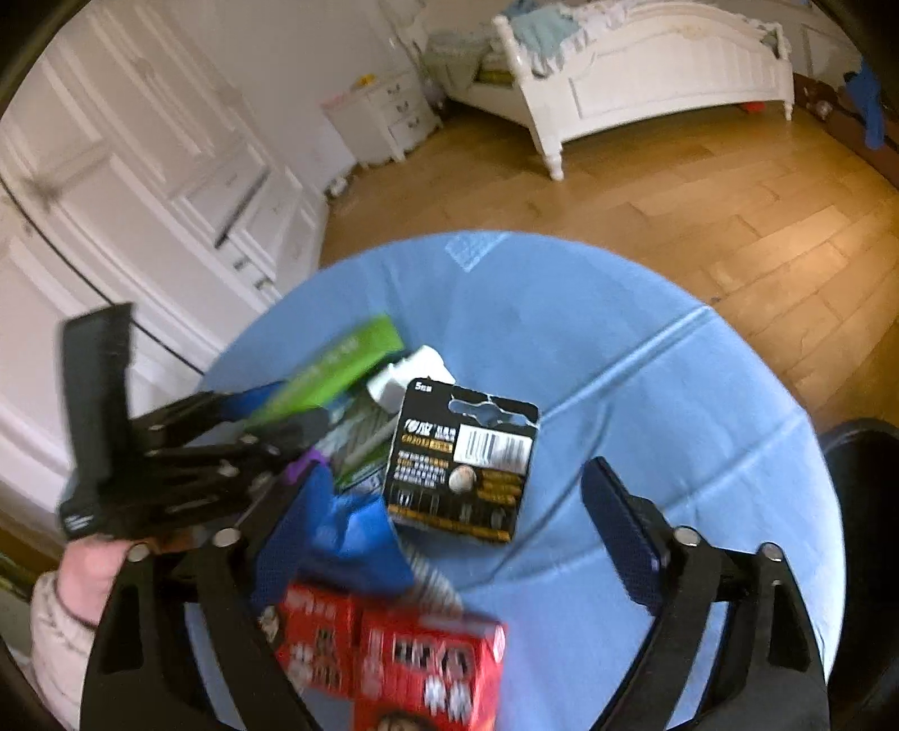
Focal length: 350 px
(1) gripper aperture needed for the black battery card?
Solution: 6.1 centimetres.
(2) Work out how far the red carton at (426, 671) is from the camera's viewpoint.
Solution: 8.9 centimetres.
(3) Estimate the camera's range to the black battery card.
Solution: 14.8 centimetres.
